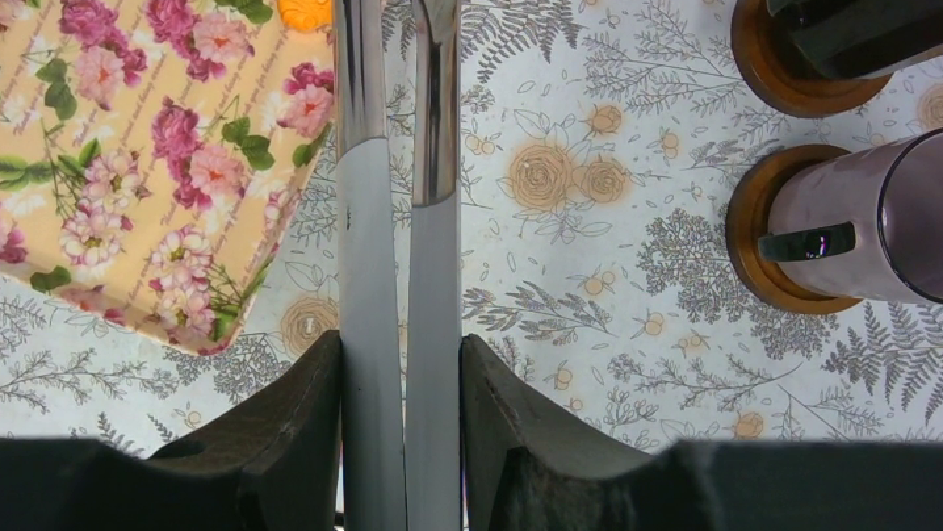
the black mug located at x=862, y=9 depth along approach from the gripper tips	205 millimeters.
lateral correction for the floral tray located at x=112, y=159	Left by 177 millimeters.
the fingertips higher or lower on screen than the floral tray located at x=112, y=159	Lower.
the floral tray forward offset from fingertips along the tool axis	191 millimeters.
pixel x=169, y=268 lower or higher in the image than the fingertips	Higher.
